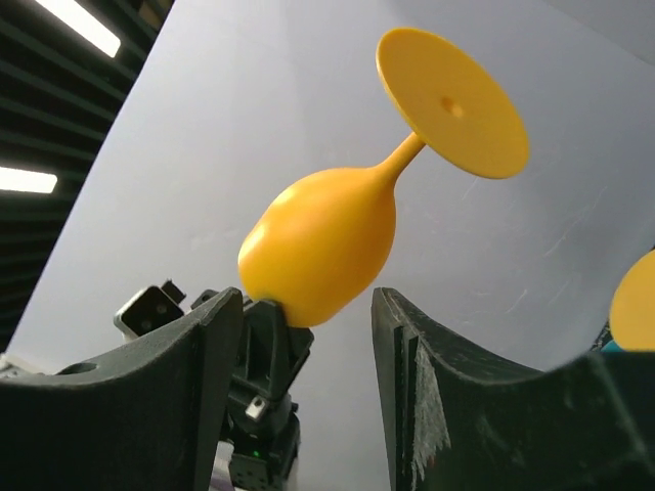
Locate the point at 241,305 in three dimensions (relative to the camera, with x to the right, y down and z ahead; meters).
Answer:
(-0.031, 0.020, 0.142)

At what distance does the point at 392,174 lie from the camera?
19.6 centimetres

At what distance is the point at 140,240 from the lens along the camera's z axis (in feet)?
2.388

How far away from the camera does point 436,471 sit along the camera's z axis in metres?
0.074

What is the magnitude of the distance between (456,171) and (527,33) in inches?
10.39

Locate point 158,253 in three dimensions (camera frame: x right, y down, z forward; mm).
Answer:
(-310, 7, 731)

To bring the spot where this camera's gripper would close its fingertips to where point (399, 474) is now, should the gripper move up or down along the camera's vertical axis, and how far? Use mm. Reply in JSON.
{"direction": "down", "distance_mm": 39}

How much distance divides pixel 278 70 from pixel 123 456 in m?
0.724

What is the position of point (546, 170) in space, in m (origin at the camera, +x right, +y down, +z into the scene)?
(0.390, -0.141, 0.715)

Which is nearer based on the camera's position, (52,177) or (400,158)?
(400,158)

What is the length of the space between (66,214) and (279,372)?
311.0 cm

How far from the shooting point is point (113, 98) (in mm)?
2580

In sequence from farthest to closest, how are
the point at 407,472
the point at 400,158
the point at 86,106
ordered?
the point at 86,106 → the point at 400,158 → the point at 407,472

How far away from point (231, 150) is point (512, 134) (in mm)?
611

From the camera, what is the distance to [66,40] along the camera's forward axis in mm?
2002

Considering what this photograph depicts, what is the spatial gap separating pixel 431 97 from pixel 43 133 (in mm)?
2639

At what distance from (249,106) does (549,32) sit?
0.536 meters

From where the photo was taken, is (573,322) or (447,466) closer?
(447,466)

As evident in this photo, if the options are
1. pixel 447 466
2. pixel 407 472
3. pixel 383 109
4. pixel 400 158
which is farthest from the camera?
pixel 383 109

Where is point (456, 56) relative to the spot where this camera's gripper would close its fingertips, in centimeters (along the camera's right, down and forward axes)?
(6.4, -10.0, 2.3)

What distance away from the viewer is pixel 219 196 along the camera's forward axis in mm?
721

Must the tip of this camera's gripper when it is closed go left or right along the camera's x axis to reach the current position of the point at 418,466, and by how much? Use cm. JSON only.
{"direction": "right", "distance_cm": 2.7}

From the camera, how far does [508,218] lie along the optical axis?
724 millimetres

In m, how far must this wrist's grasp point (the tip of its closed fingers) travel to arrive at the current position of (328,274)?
0.066

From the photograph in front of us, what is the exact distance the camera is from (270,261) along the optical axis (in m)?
0.226

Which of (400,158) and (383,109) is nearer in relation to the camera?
(400,158)

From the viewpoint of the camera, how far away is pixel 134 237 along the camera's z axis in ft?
2.386
